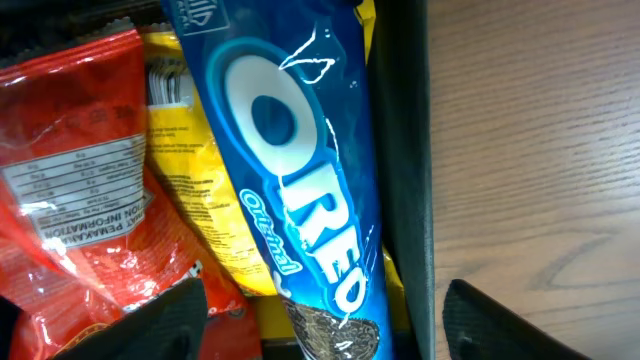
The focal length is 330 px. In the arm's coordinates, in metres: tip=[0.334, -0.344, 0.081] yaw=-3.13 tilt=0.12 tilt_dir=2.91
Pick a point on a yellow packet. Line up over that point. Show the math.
Yellow packet: pixel (183, 154)
Spot straight below the gripper: (317, 277)
Offset right in the picture ≈ -0.046 m
Offset up in the picture ≈ 0.027 m
Picture right, in the arm's axes = (cos(yaw), sin(yaw)) = (cos(-3.13), sin(-3.13)) = (-1.000, -0.012)
Picture up, in the arm's axes = (-sin(yaw), cos(yaw)) = (0.012, -1.000)
Move = offset right · picture right + offset up · picture up = -0.046 · (-1.000, -0.012) + 0.027 · (0.012, -1.000) = (0.046, -0.026) m
Target = tip + move = (0.334, -0.344) + (0.046, -0.026) = (0.380, -0.370) m
Length of the move = √(0.046² + (-0.026)²) = 0.053 m
Lined up before moving (within 0.02 m)? 0.053 ≥ 0.02, so no
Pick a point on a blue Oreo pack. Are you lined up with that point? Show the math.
Blue Oreo pack: pixel (274, 50)
Spot straight below the gripper: (317, 277)
Offset right in the picture ≈ -0.009 m
Offset up in the picture ≈ 0.067 m
Picture right, in the arm's axes = (cos(yaw), sin(yaw)) = (cos(-3.13), sin(-3.13)) = (-1.000, -0.012)
Picture up, in the arm's axes = (-sin(yaw), cos(yaw)) = (0.012, -1.000)
Move = offset right · picture right + offset up · picture up = -0.009 · (-1.000, -0.012) + 0.067 · (0.012, -1.000) = (0.010, -0.067) m
Target = tip + move = (0.334, -0.344) + (0.010, -0.067) = (0.344, -0.411) m
Length of the move = √(0.010² + (-0.067)²) = 0.068 m
Lined up (within 0.02 m)? 0.068 ≥ 0.02, so no
